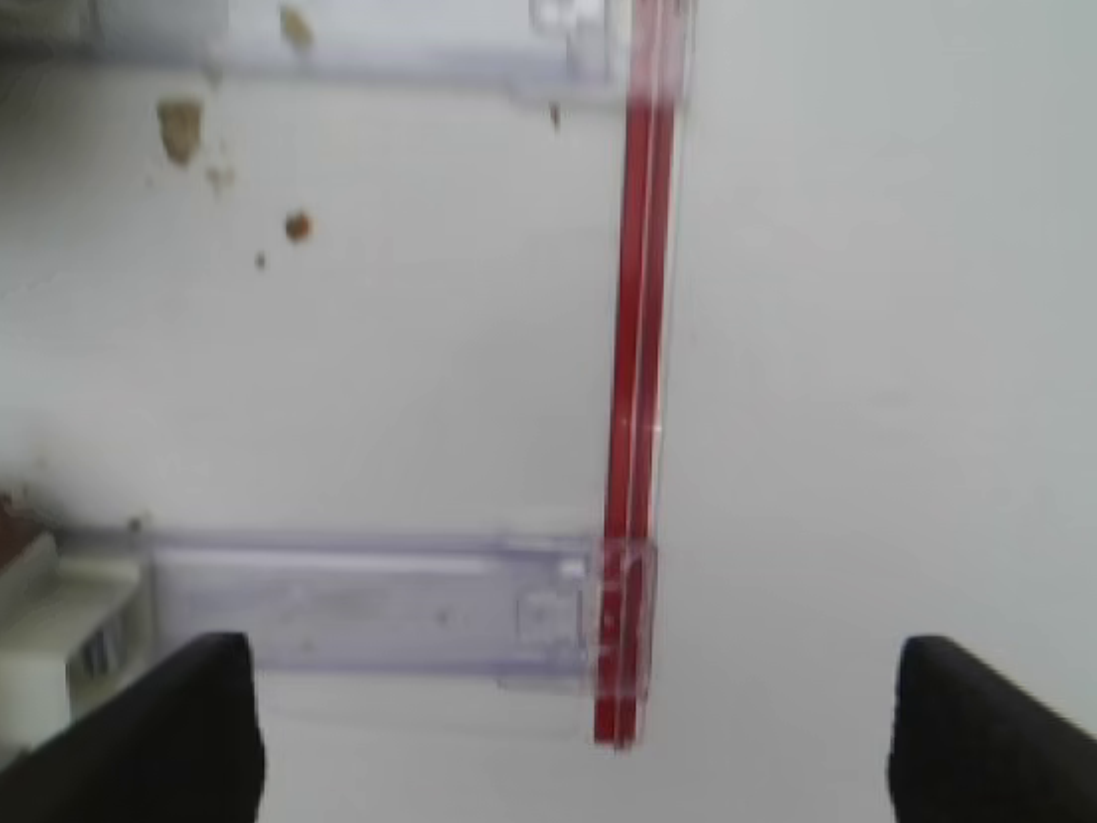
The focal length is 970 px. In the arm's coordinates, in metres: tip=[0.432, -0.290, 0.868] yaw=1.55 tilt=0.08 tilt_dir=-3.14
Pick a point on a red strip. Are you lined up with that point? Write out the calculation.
Red strip: at (632, 394)
Where the gripper would land: (574, 452)
Error right in the image ≈ 0.013 m
Error up in the image ≈ 0.013 m
Image right, in the arm's axes = (cos(yaw), sin(yaw)) = (cos(1.55), sin(1.55)) = (0.021, 1.000)
Image up, in the arm's axes = (-sin(yaw), cos(yaw)) = (-1.000, 0.021)
Move = error right × image right + error up × image up = 0.013 × (0.021, 1.000) + 0.013 × (-1.000, 0.021) = (-0.013, 0.013) m
Target = tip + move = (0.432, -0.290) + (-0.013, 0.013) = (0.419, -0.277) m
Length of the move = √((-0.013)² + 0.013²) = 0.018 m
Lined up (within 0.02 m)? 0.018 < 0.02, so yes
